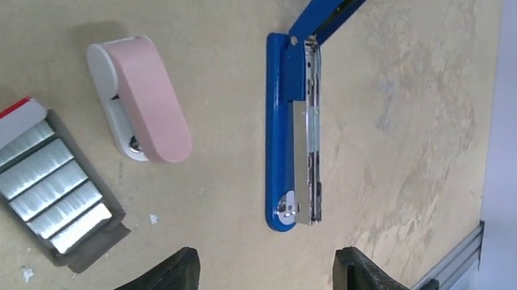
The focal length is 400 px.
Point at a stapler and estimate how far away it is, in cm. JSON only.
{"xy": [147, 123], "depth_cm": 19.4}
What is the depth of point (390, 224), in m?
0.483
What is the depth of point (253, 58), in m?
0.281
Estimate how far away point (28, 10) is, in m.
0.180
